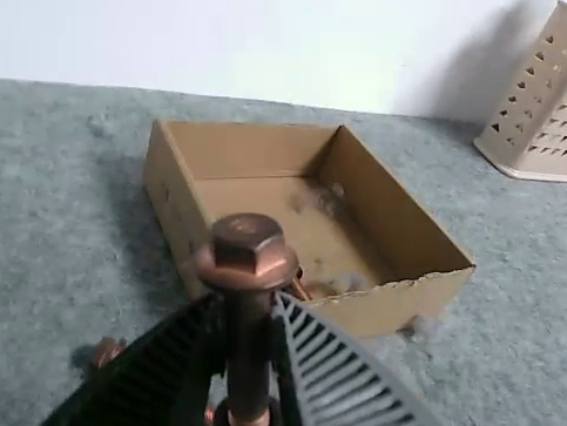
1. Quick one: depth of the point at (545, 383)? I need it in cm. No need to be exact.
32 centimeters
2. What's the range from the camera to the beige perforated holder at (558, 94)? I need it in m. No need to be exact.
0.51 meters
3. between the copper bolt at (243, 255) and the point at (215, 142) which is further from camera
the point at (215, 142)
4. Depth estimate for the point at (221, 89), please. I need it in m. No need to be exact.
0.49 meters
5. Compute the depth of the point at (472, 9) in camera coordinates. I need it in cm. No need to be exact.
55 centimeters
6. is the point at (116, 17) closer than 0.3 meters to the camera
no
